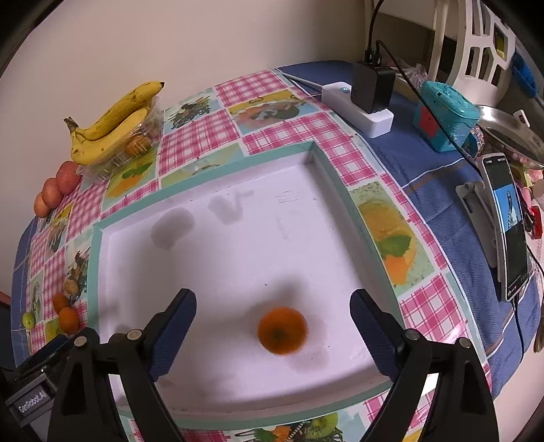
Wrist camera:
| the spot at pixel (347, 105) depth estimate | 24.4 centimeters. |
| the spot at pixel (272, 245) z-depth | 18.6 centimeters. |
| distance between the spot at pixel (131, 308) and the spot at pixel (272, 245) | 16.8 centimeters. |
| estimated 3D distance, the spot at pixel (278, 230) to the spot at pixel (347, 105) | 20.1 centimeters. |
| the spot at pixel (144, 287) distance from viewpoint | 18.4 centimeters. |
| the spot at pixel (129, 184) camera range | 26.2 centimeters. |
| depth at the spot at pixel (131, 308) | 17.4 centimeters. |
